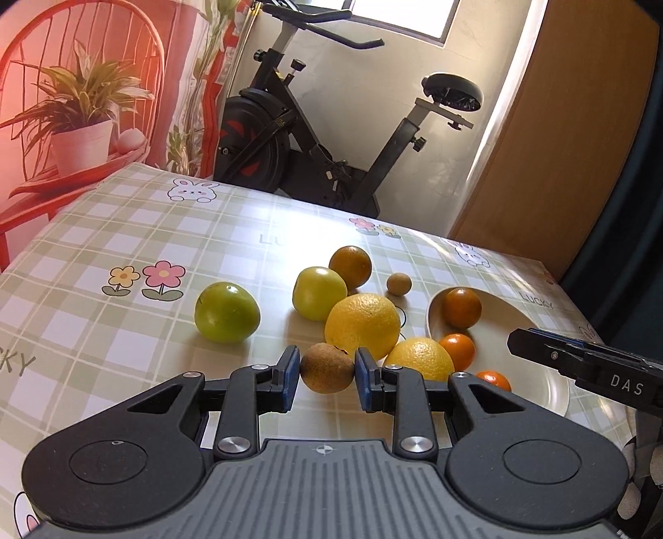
Taking the spot at 61,265 as the reference, the spot at 540,238 is farther away by 0.381 metres.
In camera coordinates, the spot at 412,87 has a depth of 1.059 metres.
The distance between the camera and the spot at 144,51 comes out to 0.410 metres.
Looking at the spot at 516,467 and the spot at 183,425, the one further back is the spot at 183,425.
Looking through the camera, the spot at 252,402 is about 0.079 metres away.
A straight line from the spot at 61,265 to the spot at 183,425 would be 0.273 metres long.
The vector from the spot at 252,402 to the spot at 144,51 has a length of 0.679 metres.
Straight-line distance, the spot at 540,238 to the spot at 412,87: 0.841 metres.
